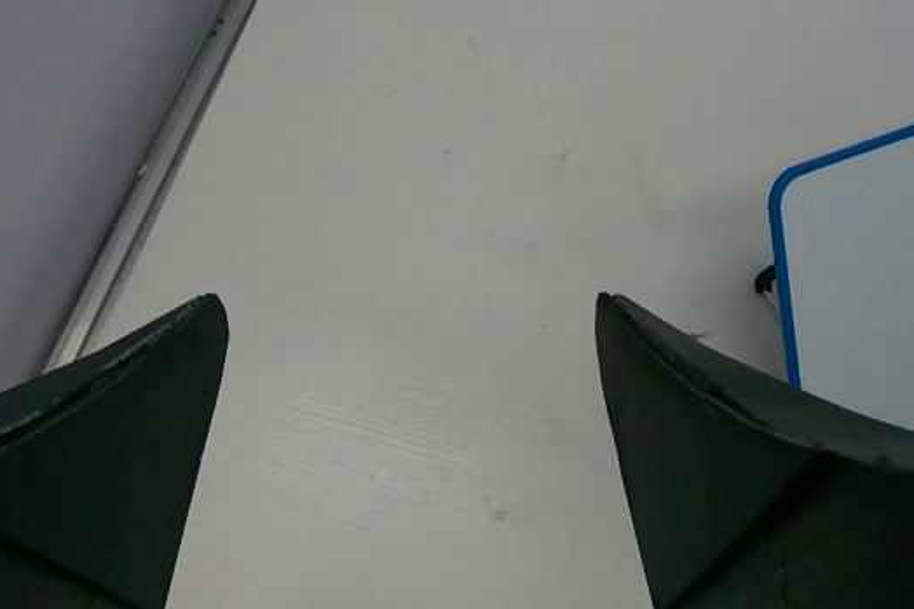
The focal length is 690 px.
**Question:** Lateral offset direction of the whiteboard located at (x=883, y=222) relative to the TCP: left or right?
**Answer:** Right

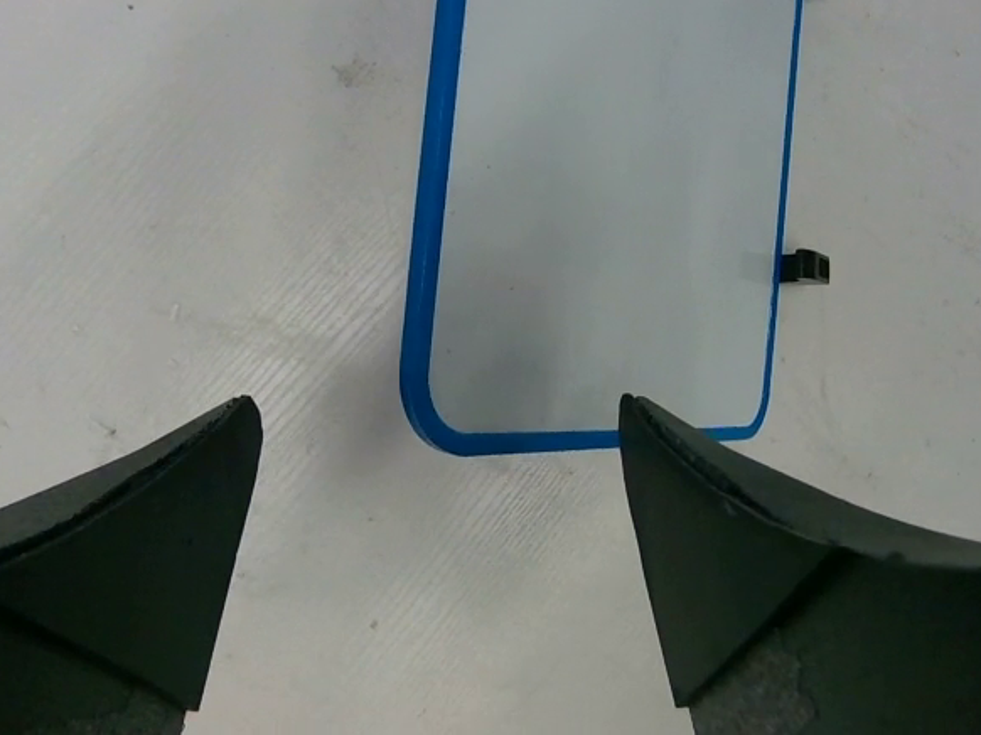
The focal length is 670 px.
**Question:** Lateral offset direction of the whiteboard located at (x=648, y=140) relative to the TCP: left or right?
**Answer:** Right

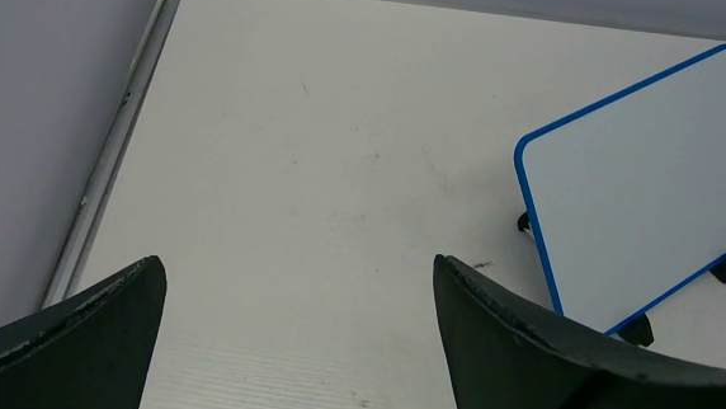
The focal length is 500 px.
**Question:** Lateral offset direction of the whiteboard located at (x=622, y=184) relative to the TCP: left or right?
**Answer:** Right

